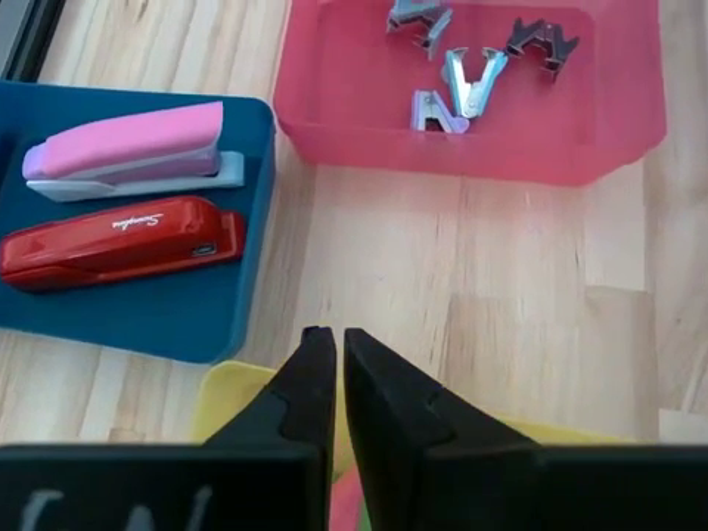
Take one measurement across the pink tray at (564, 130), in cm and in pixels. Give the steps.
True span ≈ 25.1 cm
Opposite edges: (276, 92), (663, 92)
Span in the image = 663 − 276 = 387 px
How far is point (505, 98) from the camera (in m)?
0.386
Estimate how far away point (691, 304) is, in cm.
32.9
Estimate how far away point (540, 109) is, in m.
0.380
